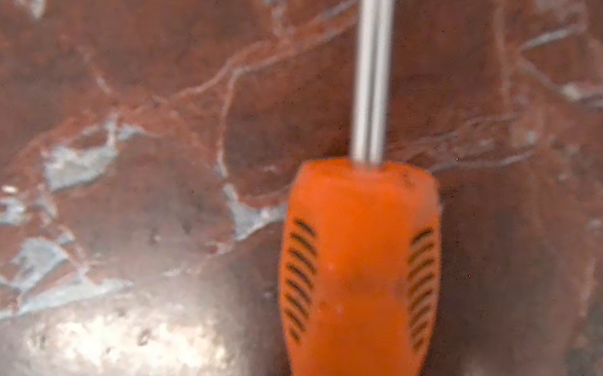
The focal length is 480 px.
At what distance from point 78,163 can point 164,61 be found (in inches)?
0.86

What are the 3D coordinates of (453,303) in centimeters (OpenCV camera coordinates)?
(2.7, 1.9, 8.2)

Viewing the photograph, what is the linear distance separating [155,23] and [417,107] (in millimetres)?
41

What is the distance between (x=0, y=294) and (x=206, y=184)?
1.73 inches

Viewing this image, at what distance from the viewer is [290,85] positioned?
7.4 centimetres

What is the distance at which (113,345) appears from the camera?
0.299ft

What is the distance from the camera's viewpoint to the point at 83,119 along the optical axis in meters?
0.08

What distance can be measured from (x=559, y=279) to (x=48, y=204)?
87mm

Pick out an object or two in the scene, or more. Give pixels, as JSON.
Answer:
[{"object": "screwdriver", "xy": [355, 310]}]

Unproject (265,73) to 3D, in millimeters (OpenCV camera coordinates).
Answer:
(-5, -16, 74)

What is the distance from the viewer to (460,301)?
0.267 feet

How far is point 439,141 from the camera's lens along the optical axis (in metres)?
0.07

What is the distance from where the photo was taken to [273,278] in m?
0.08

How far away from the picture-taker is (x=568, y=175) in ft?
0.24

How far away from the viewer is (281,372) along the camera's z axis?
0.292ft
